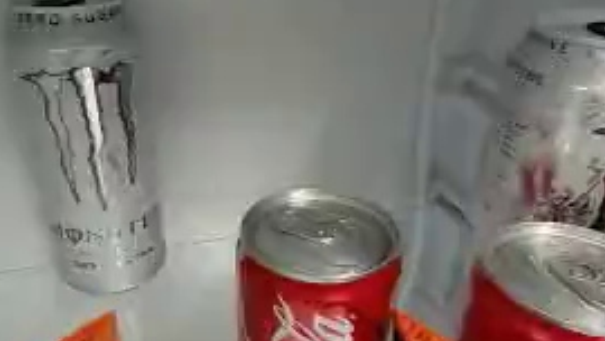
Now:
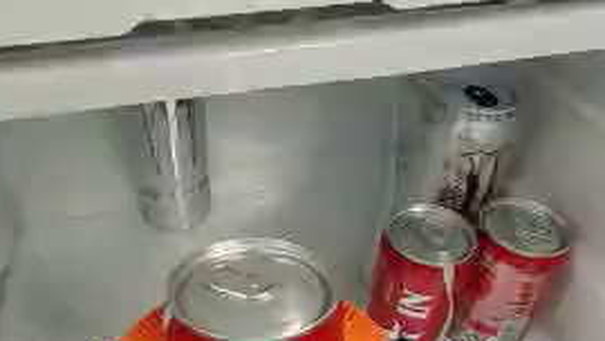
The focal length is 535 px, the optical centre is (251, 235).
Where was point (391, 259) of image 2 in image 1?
[505, 326]
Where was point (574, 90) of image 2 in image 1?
out of view
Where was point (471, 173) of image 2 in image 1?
out of view
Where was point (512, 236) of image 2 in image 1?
out of view
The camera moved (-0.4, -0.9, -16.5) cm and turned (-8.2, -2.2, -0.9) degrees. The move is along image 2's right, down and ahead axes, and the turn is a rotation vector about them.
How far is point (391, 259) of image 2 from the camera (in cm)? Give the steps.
Same point in image 1: (505, 326)
Lens distortion: small
Corrected for the turn = (505, 326) rotated by (8.2, 2.2, 0.9) degrees = (526, 254)
Disparity in x = 526 - 391 = 135 px
Pixels from centre = 526 - 251 = 275 px
Depth = (focal length * move right - pixels from centre * move ahead) / disparity = (535 * (-0.4) - 275 * (-16.5)) / 135 = (-214 - (-4537.5)) / 135 = 4323.5 / 135 = 32.0 cm
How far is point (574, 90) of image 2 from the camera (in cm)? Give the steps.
Same point in image 1: out of view, so can't triangulate
Depth ~ 32.1 cm
